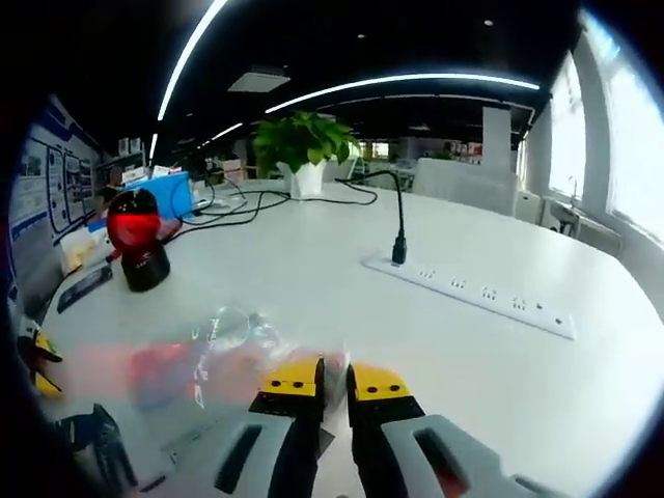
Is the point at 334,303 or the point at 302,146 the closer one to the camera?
the point at 334,303

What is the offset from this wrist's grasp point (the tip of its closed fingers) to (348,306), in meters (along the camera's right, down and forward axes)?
(-0.008, -0.007, 0.080)

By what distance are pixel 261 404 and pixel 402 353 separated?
0.119m

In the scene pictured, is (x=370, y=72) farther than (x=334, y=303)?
Yes

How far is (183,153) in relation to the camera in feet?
13.325

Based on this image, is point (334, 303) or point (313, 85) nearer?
point (334, 303)

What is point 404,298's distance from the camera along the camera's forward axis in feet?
0.715

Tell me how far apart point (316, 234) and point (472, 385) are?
324mm

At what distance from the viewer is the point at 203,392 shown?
0.108m

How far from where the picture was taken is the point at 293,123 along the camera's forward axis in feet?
1.889

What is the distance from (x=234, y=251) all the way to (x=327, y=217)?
223 millimetres

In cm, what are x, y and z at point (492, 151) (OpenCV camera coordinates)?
(322.5, -227.8, 360.5)

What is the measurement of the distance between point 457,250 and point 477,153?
205.54 inches

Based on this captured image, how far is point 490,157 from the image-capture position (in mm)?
3674

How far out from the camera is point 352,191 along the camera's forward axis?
0.805 m

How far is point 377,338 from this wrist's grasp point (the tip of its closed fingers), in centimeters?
4.5

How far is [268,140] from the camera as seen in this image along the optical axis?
1.917 ft

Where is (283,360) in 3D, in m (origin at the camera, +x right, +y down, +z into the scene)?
(-0.045, 0.077, 0.146)

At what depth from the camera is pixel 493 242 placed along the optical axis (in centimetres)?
36.1

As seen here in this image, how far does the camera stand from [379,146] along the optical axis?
4.831 meters

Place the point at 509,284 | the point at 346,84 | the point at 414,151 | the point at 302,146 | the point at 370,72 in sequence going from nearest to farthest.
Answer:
the point at 509,284 < the point at 302,146 < the point at 370,72 < the point at 346,84 < the point at 414,151

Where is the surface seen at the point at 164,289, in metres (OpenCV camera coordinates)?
(-0.235, 0.044, 0.214)

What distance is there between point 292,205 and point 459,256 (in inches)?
17.79

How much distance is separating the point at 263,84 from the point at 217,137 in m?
2.442

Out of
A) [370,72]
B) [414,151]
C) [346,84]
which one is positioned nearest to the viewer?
[370,72]

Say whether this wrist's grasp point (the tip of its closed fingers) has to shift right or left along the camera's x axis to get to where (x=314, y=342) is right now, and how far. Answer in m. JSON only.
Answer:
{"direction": "left", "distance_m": 0.035}

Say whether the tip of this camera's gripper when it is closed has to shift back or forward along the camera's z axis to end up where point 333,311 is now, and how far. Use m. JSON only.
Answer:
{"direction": "forward", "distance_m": 0.073}
